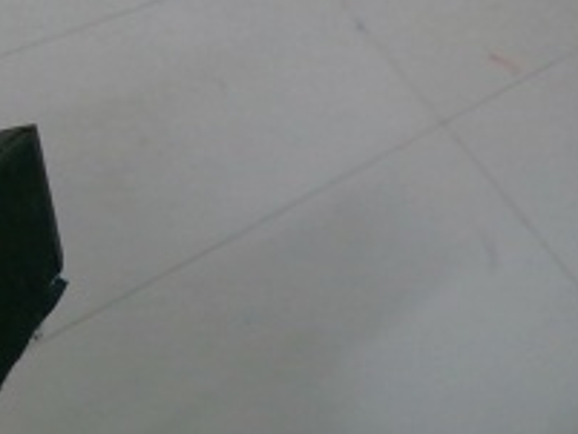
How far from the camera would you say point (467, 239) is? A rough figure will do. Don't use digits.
Two hundred one millimetres
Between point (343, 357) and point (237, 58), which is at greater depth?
Point (237, 58)
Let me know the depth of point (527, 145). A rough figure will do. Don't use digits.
Two hundred twenty-one millimetres
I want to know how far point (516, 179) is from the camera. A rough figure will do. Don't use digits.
Two hundred fourteen millimetres
